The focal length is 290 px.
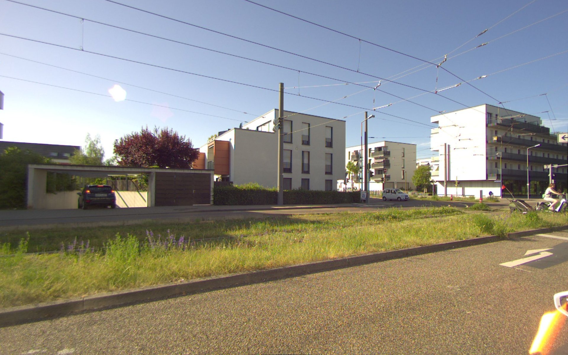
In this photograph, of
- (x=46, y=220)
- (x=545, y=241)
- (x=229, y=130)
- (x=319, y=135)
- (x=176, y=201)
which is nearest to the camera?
(x=545, y=241)

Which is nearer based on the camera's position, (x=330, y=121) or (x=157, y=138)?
(x=157, y=138)

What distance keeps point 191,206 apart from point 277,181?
7911 millimetres

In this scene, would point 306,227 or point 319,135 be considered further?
point 319,135

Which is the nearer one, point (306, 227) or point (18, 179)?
point (306, 227)

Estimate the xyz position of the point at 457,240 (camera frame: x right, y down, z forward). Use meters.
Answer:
(4.23, 1.44, 7.21)

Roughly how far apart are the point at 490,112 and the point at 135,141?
59267 mm

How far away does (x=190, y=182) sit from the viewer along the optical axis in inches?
841

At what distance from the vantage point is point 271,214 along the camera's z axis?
1455cm

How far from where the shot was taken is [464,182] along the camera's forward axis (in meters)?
57.5

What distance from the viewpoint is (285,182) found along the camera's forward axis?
98.8 ft

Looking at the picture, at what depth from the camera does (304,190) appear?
85.3ft

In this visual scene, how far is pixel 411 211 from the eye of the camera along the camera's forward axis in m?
14.6

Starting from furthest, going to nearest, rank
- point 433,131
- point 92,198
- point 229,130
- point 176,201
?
point 433,131
point 229,130
point 176,201
point 92,198

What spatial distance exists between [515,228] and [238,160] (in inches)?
849

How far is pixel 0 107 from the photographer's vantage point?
93.5 feet

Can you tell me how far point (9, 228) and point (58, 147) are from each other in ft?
211

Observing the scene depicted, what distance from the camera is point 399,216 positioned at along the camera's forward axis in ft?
43.9

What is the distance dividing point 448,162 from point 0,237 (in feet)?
213

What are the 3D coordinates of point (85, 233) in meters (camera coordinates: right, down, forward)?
(-5.62, 1.44, 8.15)

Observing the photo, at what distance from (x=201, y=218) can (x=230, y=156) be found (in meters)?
15.1

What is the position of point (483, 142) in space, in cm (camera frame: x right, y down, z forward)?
(3592, -654, 5299)

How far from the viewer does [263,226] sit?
32.9ft
